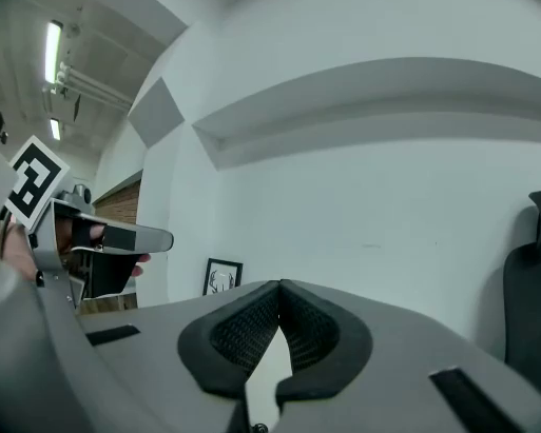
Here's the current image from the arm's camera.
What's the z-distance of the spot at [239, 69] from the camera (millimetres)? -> 441 millimetres
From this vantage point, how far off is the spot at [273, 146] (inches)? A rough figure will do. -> 21 inches
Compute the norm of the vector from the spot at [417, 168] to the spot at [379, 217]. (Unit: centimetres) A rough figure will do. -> 18 centimetres
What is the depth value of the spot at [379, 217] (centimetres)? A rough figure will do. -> 37 centimetres
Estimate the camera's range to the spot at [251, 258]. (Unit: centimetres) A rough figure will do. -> 55 centimetres
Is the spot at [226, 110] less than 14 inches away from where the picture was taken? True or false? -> False
